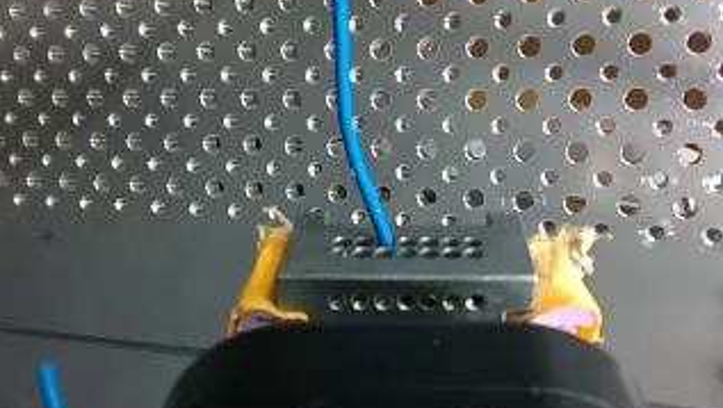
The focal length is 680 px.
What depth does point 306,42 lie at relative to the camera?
29.0 centimetres

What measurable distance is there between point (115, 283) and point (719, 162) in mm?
276

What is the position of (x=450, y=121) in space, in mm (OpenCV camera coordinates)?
(36, -34, 277)

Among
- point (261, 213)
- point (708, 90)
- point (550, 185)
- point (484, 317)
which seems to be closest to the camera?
point (484, 317)

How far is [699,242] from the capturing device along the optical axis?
25.1 centimetres

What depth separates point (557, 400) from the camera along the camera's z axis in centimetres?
7.4

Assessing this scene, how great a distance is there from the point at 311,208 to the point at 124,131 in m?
0.098

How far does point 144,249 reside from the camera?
334 mm

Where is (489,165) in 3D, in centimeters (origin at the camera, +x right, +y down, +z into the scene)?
(5.2, -1.6, 27.3)

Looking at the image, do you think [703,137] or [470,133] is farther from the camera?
[470,133]

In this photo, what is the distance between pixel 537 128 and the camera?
26.4 centimetres

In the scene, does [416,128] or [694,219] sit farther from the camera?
[416,128]

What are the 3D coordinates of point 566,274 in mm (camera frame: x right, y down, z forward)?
(36, 12, 118)

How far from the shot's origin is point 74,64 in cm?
33.0

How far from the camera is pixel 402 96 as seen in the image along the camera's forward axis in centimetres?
28.0

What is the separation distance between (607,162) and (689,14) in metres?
0.060

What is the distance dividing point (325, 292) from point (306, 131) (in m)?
0.191

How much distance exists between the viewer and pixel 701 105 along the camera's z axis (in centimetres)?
24.5

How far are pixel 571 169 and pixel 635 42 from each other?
52 millimetres

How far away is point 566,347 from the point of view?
0.272 ft

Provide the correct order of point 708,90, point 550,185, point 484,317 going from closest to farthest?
point 484,317 < point 708,90 < point 550,185

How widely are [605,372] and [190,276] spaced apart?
0.889 ft

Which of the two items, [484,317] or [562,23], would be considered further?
[562,23]
